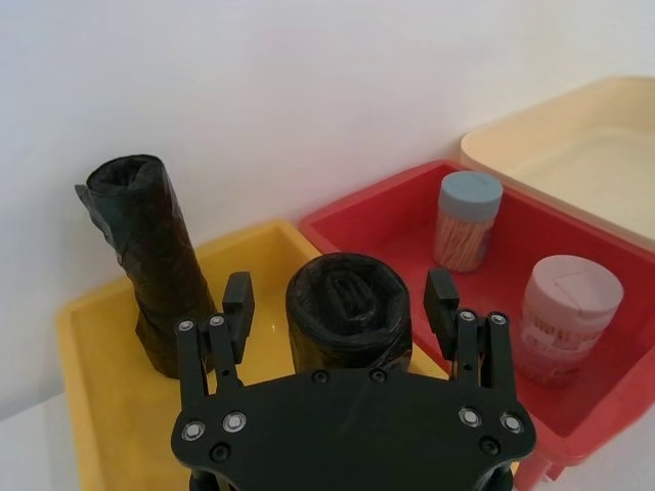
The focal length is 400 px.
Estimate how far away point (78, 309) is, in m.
0.281
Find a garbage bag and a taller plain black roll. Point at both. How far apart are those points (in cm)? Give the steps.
Garbage bag: pixel (349, 308), depth ≈ 13.6 cm
Taller plain black roll: pixel (143, 260), depth ≈ 24.3 cm
Difference across the image ≈ 11.9 cm
Depth difference = 24.3 - 13.6 = 10.7 cm
Distance = sqrt(difference across the image^2 + depth difference^2) = sqrt(11.9^2 + 10.7^2) = 16.0 cm
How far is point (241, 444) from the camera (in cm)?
11.0
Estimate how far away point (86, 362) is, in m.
0.260
